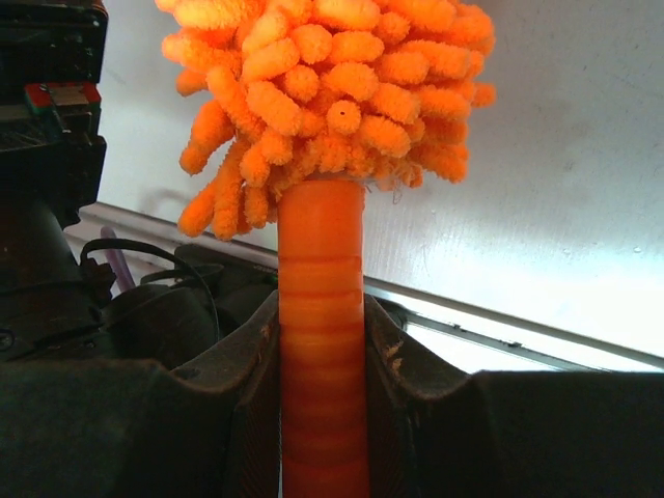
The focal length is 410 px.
Q: I wonder if the spot at column 312, row 68 is further away from the camera than the spot at column 255, row 389. Answer yes or no.
A: Yes.
Q: Give the range difference of the spot at column 578, row 263 relative to the spot at column 91, row 474. (Unit: cm)
A: 18 cm.
Q: Quick check: how far is the spot at column 172, row 334 from the spot at column 202, row 139, in cm?
A: 12 cm.
